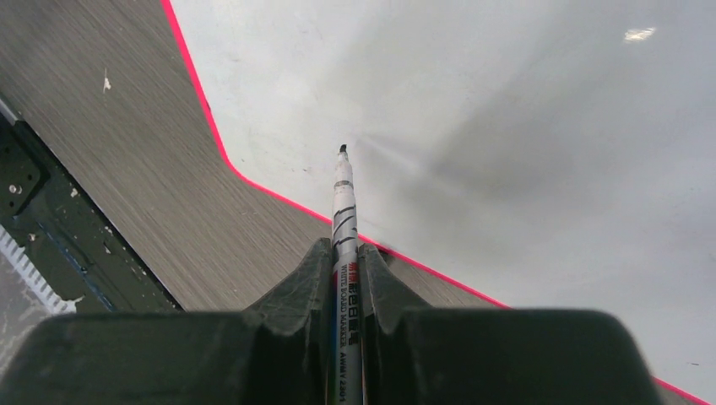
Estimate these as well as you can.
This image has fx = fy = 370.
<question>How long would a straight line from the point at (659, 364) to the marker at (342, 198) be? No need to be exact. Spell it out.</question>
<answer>twenty-three centimetres</answer>
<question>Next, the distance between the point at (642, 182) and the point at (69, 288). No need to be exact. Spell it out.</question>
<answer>forty-nine centimetres</answer>
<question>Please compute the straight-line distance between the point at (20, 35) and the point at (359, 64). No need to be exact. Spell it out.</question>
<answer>forty-two centimetres</answer>
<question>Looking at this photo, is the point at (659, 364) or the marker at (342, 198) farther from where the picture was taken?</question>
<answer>the point at (659, 364)</answer>
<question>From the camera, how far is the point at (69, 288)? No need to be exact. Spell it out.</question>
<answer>thirty-eight centimetres</answer>
